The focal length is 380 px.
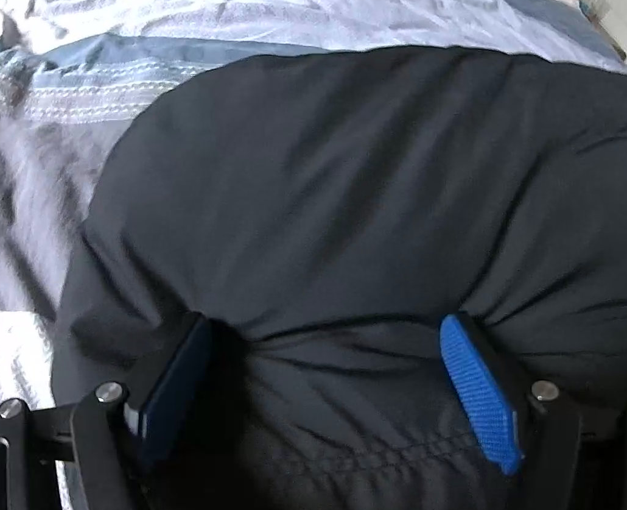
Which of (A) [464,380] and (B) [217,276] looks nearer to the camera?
(A) [464,380]

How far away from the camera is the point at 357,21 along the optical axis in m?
0.366

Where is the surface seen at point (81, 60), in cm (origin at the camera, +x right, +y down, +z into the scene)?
(-21.5, -17.0, 25.8)

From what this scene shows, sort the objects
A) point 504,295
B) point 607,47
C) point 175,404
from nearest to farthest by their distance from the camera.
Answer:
point 175,404 < point 504,295 < point 607,47

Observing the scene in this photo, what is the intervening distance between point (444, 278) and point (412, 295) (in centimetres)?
1.1

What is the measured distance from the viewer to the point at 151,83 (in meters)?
0.260

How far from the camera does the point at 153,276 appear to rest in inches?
4.71

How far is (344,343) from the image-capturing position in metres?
0.115

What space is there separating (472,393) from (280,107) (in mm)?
105

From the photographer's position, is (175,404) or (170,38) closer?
(175,404)

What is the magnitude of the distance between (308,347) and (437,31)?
451 mm

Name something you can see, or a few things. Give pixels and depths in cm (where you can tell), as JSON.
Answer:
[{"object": "black padded jacket", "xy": [392, 184]}, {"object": "striped bed cover", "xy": [27, 80], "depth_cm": 23.3}]

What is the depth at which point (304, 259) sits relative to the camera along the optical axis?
0.110 metres

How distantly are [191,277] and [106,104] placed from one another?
21.3 centimetres

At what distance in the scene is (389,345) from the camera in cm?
11.5

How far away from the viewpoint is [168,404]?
81 millimetres

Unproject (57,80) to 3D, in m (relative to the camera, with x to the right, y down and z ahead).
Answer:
(-0.226, -0.143, 0.243)

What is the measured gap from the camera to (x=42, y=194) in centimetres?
19.7
